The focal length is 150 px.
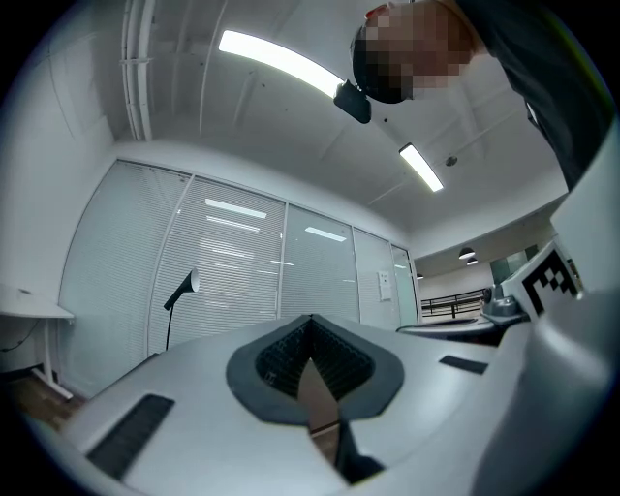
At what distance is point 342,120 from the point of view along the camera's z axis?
1.665 m

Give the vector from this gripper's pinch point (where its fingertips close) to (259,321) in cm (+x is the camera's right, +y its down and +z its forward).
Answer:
(-43.2, 57.9, 100.1)

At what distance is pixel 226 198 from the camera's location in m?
1.264

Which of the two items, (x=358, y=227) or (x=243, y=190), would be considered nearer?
(x=243, y=190)

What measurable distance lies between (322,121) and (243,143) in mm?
1123

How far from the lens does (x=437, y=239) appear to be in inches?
102.90

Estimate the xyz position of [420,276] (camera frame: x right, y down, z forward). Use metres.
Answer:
(3.520, 0.971, 3.922)

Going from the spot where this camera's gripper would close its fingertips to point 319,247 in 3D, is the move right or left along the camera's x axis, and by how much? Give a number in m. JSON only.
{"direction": "right", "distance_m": 0.102}

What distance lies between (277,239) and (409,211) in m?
3.507

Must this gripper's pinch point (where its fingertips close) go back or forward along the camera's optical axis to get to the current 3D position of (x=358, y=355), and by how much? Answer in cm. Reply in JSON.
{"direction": "back", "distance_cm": 4.8}

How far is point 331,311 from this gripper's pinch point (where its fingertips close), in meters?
1.559

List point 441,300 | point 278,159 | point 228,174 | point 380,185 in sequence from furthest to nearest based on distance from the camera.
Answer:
point 441,300 > point 380,185 > point 278,159 > point 228,174

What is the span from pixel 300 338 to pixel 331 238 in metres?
1.757

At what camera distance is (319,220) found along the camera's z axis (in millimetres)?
1799

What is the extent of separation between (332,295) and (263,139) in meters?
2.258

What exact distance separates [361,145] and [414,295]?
3.130 metres

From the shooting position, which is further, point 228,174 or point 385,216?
point 385,216

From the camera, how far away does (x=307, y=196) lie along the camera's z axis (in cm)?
181.1

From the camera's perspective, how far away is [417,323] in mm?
2515

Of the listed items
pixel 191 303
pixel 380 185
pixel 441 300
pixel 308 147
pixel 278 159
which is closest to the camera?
pixel 191 303

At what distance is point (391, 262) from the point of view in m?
2.473

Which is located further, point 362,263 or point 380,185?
point 380,185

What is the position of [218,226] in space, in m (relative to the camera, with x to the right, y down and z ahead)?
(-0.803, -0.175, 1.160)

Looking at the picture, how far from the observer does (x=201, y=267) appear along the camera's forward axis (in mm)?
996

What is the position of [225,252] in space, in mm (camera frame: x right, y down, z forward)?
(-713, 54, 1134)

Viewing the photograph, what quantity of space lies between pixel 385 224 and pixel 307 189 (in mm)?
1801

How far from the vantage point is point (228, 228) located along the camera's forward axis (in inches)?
47.32
